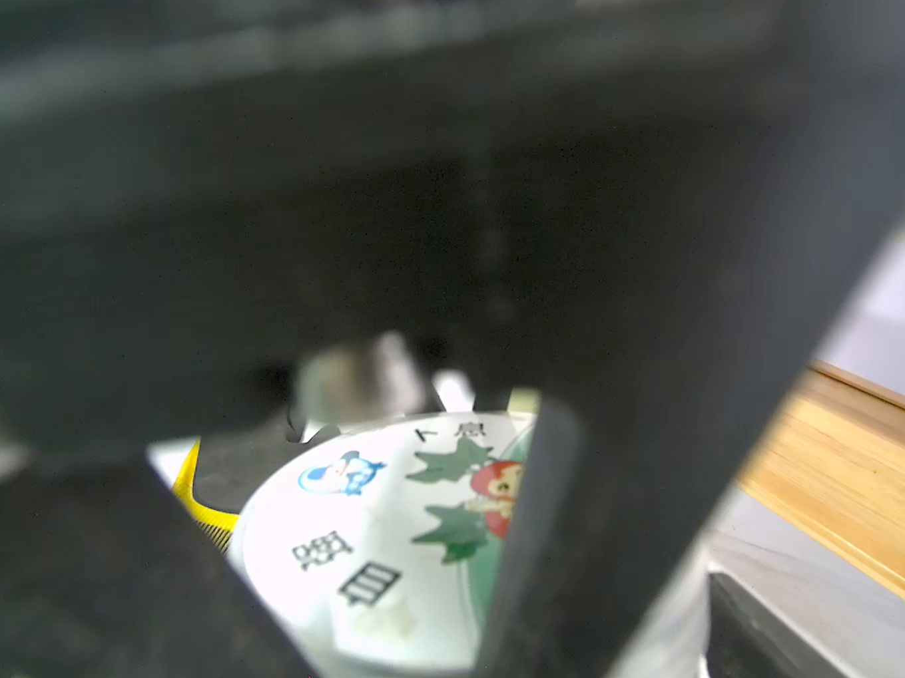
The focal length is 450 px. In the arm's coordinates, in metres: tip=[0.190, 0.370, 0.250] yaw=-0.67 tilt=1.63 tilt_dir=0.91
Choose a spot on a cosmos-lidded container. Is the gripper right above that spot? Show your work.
Cosmos-lidded container: at (403, 619)
Spot straight below the gripper: (484, 600)
Error right in the picture ≈ -0.015 m
Error up in the picture ≈ -0.022 m
Picture right, in the arm's axes = (cos(yaw), sin(yaw)) = (cos(-0.67), sin(-0.67)) = (0.784, -0.621)
Picture up, in the arm's axes = (-sin(yaw), cos(yaw)) = (0.621, 0.784)
Move = error right * picture right + error up * picture up = -0.015 * (0.784, -0.621) + (-0.022) * (0.621, 0.784) = (-0.025, -0.008) m
Target = tip + move = (0.190, 0.370) + (-0.025, -0.008) = (0.165, 0.362) m
Length of the move = sqrt((-0.025)^2 + (-0.008)^2) = 0.026 m
Lined up (within 0.02 m)? 0.026 >= 0.02, so no
